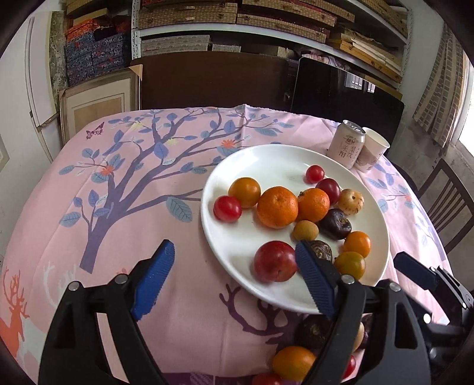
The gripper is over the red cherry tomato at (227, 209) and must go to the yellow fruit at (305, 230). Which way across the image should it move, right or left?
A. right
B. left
A.

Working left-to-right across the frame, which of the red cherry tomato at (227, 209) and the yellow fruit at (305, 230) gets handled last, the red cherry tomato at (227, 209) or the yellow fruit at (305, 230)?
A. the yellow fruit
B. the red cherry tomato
A.

